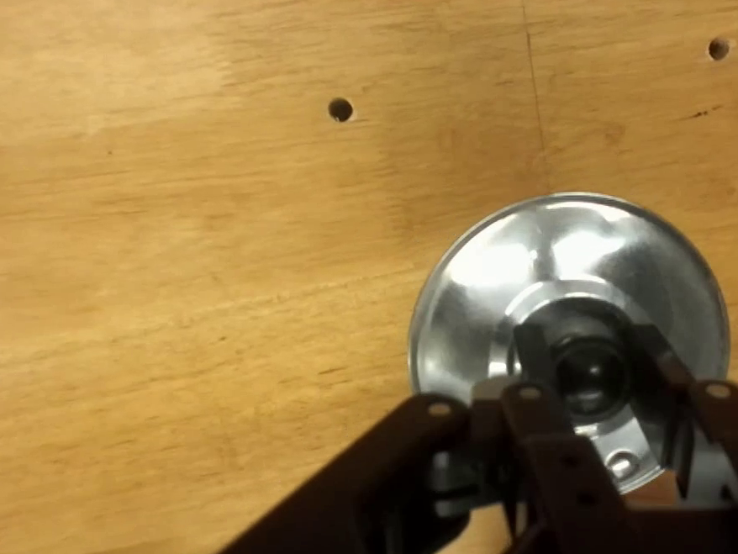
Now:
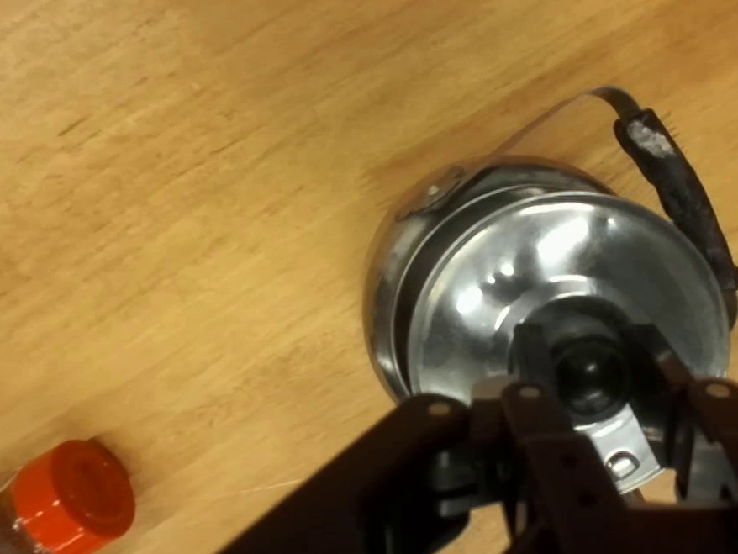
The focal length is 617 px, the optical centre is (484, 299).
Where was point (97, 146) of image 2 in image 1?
[341, 390]
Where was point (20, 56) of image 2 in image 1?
[317, 309]
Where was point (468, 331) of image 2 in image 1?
moved
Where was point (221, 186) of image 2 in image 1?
hidden
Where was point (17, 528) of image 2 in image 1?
out of view
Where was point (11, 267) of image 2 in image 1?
[229, 456]
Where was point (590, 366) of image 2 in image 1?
moved
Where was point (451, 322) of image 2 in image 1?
moved
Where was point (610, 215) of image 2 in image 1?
moved
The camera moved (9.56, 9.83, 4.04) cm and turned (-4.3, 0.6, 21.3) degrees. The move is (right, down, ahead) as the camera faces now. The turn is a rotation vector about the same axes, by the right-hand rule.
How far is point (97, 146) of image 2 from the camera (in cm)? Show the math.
Same point in image 1: (341, 390)
Lens distortion: small
Corrected for the turn = (341, 390) rotated by (4.3, -0.6, -21.3) degrees = (370, 391)
Parallax in x = 370 - 97 = 273 px
Pixels from centre = 370 - 484 = -114 px
Depth = (focal length * move right - pixels from centre * move ahead) / parallax = (617 * 9.56 - (-114) * 4.04) / 273 = (5898.52 - (-460.56)) / 273 = 6359.08 / 273 = 23.3 cm
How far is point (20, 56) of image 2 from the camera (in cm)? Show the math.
Same point in image 1: (317, 309)
Lens distortion: small
Corrected for the turn = (317, 309) rotated by (4.3, -0.6, -21.3) degrees = (317, 325)
Parallax in x = 317 - 20 = 297 px
Pixels from centre = 317 - 484 = -167 px
Depth = (focal length * move right - pixels from centre * move ahead) / parallax = (617 * 9.56 - (-167) * 4.04) / 297 = (5898.52 - (-674.68)) / 297 = 6573.2 / 297 = 22.1 cm
